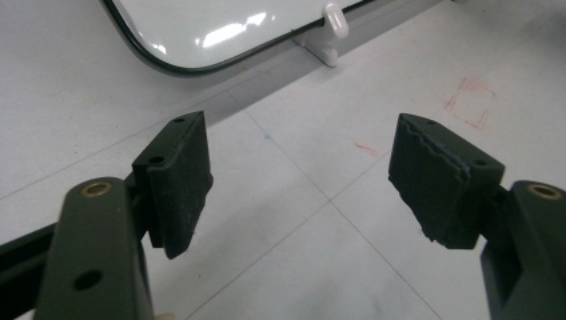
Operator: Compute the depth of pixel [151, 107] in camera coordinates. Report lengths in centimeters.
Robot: 16.9
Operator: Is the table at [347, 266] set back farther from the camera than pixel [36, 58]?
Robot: no
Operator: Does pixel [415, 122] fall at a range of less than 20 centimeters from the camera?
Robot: yes
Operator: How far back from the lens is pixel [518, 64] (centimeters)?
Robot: 23.5
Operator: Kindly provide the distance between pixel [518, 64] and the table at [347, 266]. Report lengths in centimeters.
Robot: 23.0
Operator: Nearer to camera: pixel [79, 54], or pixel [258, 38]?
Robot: pixel [258, 38]
